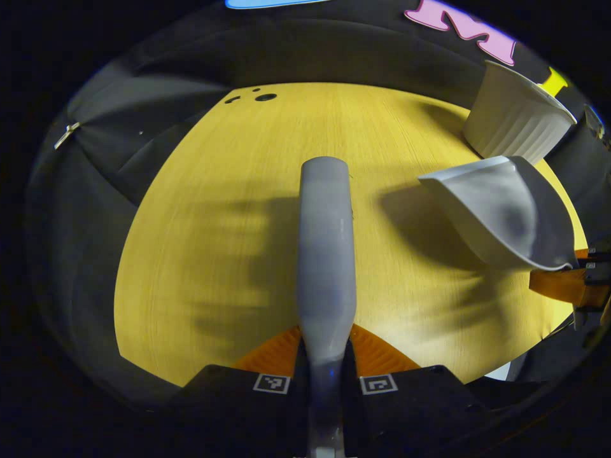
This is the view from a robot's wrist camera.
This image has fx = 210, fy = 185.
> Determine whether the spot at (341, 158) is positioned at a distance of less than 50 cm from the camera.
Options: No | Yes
Yes
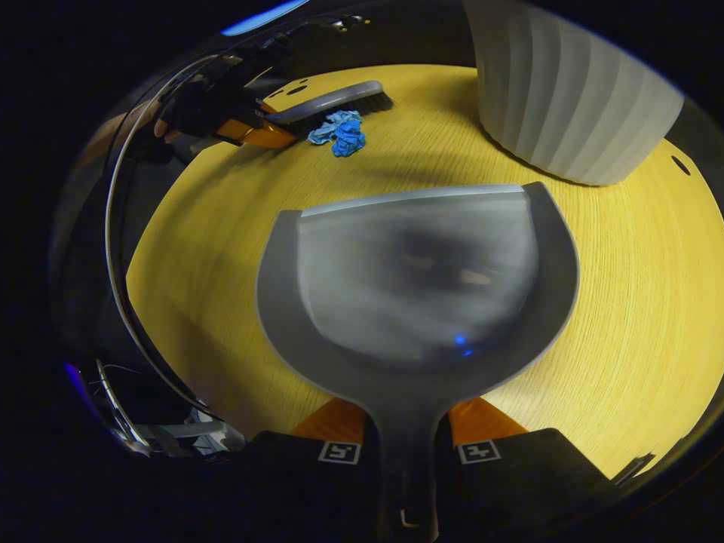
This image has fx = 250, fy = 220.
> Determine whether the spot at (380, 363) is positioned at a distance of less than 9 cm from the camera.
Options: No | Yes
No
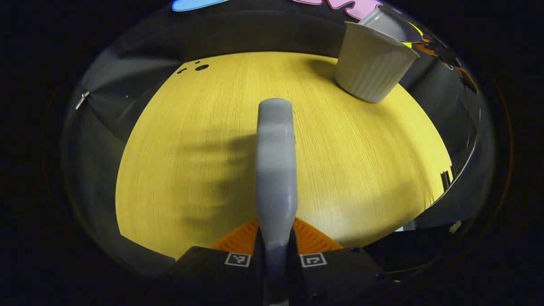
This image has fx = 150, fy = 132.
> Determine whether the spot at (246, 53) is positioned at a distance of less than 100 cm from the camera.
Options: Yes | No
Yes
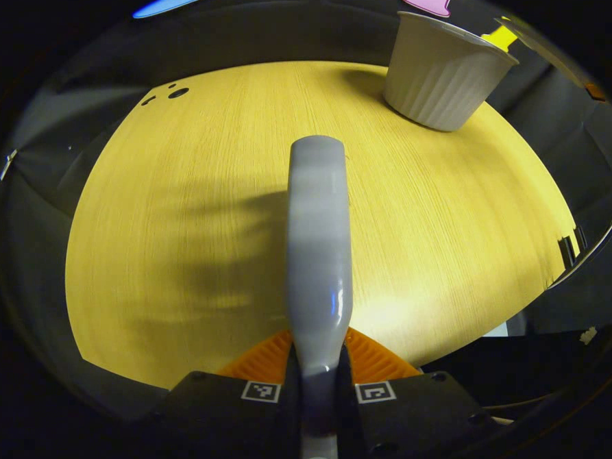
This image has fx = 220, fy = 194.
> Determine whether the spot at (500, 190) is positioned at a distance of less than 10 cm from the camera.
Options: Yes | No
No
